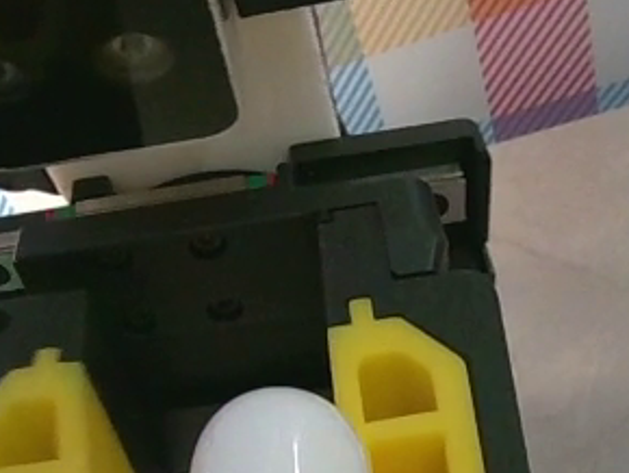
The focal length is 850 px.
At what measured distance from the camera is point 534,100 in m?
0.741

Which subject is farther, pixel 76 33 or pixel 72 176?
pixel 72 176

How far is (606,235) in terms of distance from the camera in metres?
0.570

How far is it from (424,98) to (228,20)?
63.7 cm

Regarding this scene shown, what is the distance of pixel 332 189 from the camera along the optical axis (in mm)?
143

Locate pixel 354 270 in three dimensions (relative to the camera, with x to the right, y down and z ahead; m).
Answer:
(0.006, 0.005, 0.132)

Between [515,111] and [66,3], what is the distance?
2.242 ft

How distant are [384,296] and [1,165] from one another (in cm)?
5.9

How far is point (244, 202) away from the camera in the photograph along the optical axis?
14.3 cm

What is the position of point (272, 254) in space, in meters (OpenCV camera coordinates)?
(-0.007, 0.003, 0.142)

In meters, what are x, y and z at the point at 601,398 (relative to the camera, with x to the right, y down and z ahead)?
(0.158, 0.089, 0.467)

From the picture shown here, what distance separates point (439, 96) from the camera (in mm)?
735

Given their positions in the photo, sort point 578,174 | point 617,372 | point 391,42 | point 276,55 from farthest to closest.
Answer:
point 391,42
point 578,174
point 617,372
point 276,55

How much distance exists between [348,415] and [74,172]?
0.219ft

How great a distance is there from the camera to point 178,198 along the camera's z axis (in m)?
0.147

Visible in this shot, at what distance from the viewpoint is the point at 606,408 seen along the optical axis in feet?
1.511

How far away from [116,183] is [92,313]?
2.8cm

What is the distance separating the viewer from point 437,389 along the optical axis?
0.119 m

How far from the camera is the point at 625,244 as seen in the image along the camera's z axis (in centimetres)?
55.8

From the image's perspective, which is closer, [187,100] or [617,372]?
[187,100]

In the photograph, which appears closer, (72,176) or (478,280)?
(478,280)

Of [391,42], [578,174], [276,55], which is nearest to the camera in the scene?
[276,55]
